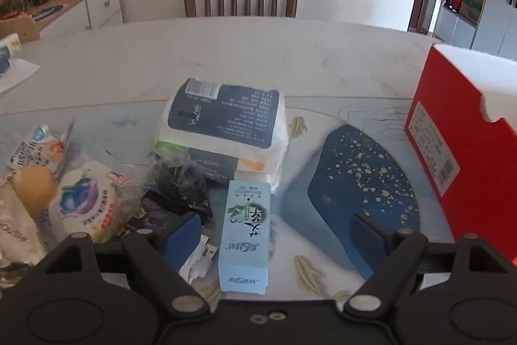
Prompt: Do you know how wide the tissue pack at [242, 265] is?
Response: 3.0 cm

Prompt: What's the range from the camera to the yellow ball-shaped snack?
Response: 18.4 cm

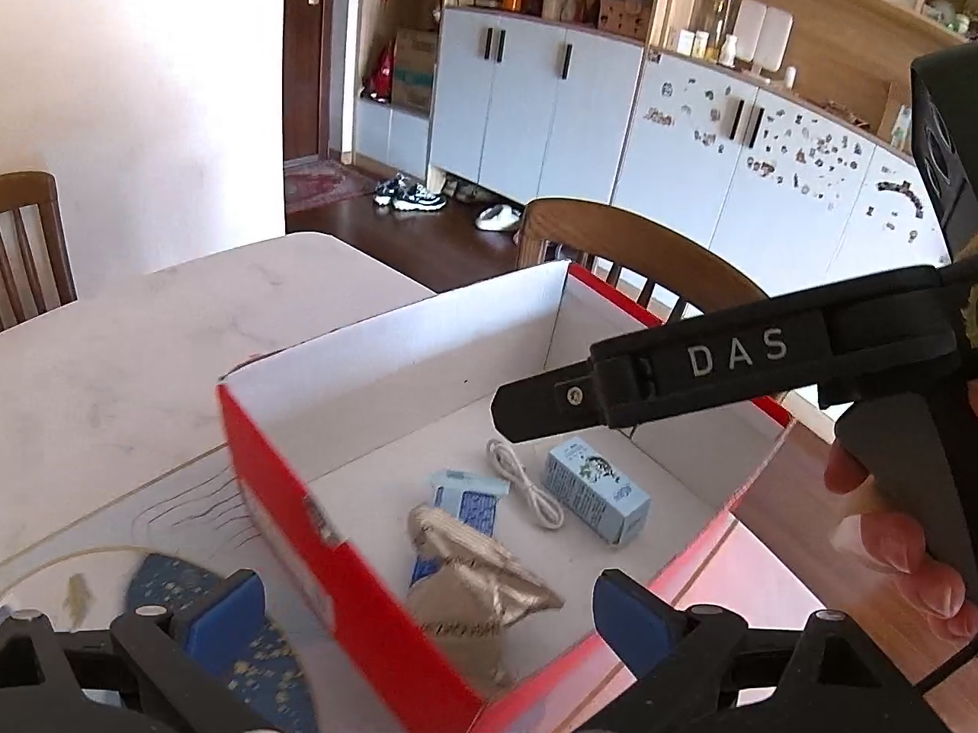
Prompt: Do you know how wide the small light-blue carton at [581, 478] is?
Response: 3.9 cm

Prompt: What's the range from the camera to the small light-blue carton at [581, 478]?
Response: 35.2 cm

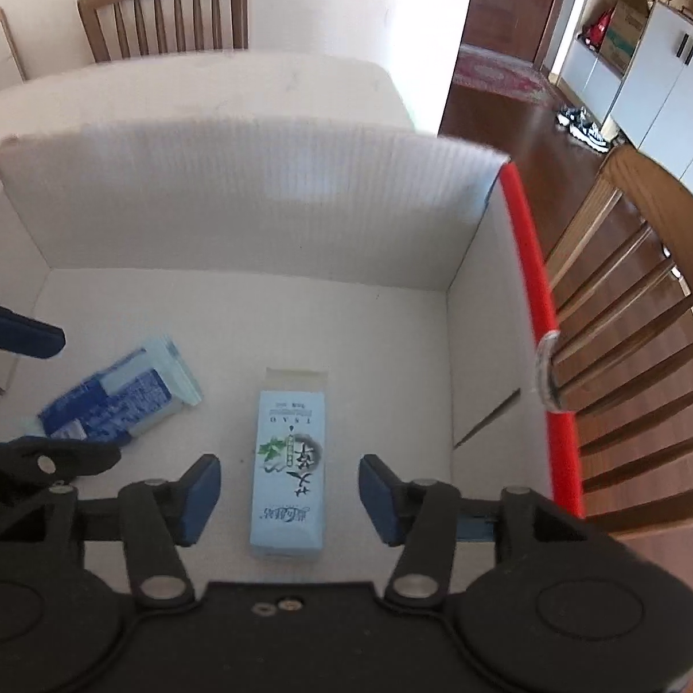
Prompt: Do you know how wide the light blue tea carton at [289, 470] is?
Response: 2.9 cm

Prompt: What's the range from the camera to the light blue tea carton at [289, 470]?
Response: 17.3 cm

